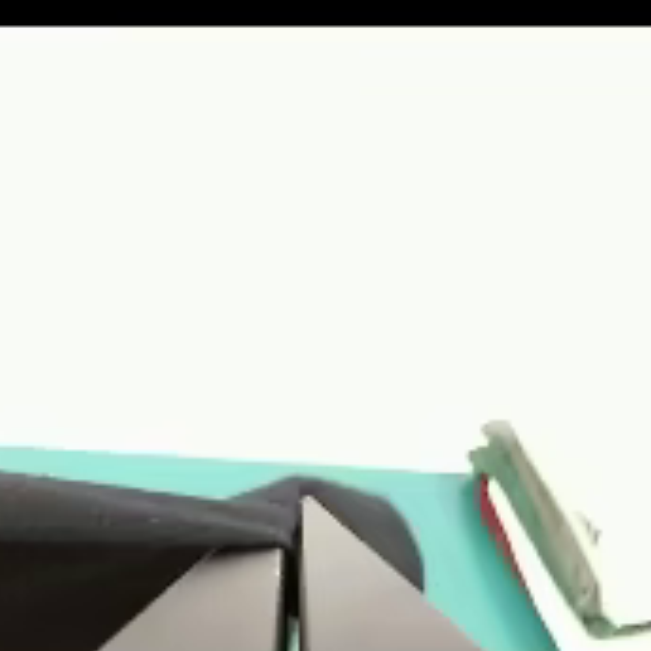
> camera to the spot at pixel <259, 569> distance pls
approx. 12.8 centimeters
> So how far is the spot at pixel <202, 577> from the spot at pixel <259, 569>?
approx. 0.9 centimeters
> What's the distance to the spot at pixel <278, 543> from the camera position?
approx. 13.9 centimeters
> Estimate depth: the spot at pixel <293, 550>.
approx. 14.3 centimeters
